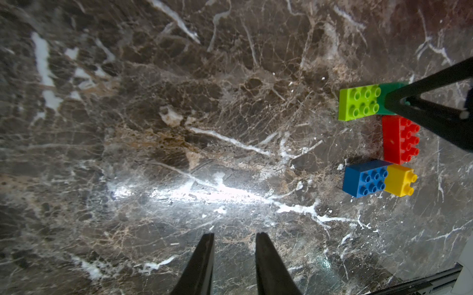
Query: If the robot grabbed at the view's centre and missed the lime brick at (x=358, y=106), on which side of the lime brick at (x=358, y=106) did that attempt land, right or left?
Result: left
Query: Which half, top or bottom, does the yellow brick at (x=401, y=176) occupy after the frame is given a three-quarter turn anticlockwise?
Result: bottom
Query: Reading the picture upward from its lower edge, which comes last, the yellow brick at (x=401, y=176) or the lime brick at (x=358, y=106)?
Result: the lime brick
Query: Would nudging the camera leftward bring the lime brick at (x=358, y=106) closer to the middle of the view?
Result: no
Query: Which side of the blue brick at (x=365, y=176) is its near side to the gripper, right or left, as the camera sees it?
Result: left
